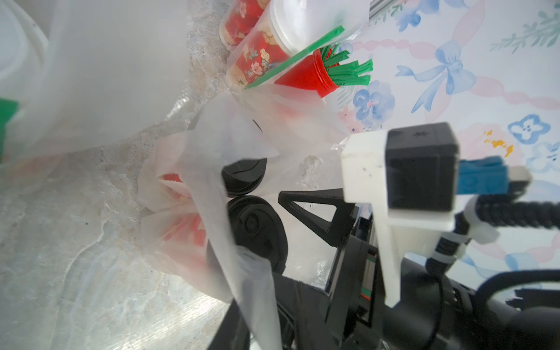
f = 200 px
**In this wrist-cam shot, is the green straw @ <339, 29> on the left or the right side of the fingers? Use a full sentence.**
To bring the tool in line with the green straw @ <339, 29>, nudge it right.

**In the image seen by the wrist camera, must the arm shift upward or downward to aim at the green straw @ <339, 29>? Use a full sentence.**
To point right at the green straw @ <339, 29>, the image-frame shift for the gripper is up.

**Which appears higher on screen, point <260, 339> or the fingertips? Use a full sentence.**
The fingertips are higher in the frame.

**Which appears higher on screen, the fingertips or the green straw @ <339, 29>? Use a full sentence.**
The green straw @ <339, 29> is higher in the frame.

